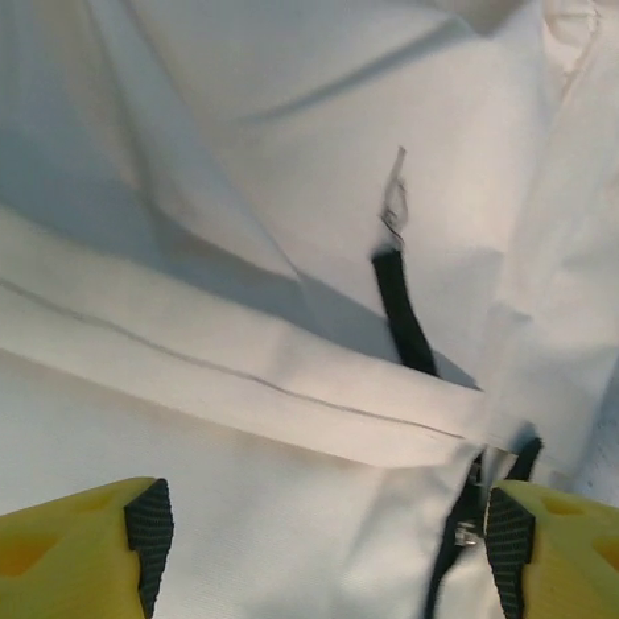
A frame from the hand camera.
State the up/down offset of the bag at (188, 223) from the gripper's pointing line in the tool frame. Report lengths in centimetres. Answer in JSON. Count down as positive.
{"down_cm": -2.1}

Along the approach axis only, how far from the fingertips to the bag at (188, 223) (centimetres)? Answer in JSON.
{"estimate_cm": 10.4}

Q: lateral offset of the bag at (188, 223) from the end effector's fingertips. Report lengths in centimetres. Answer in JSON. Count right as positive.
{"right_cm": -4.8}

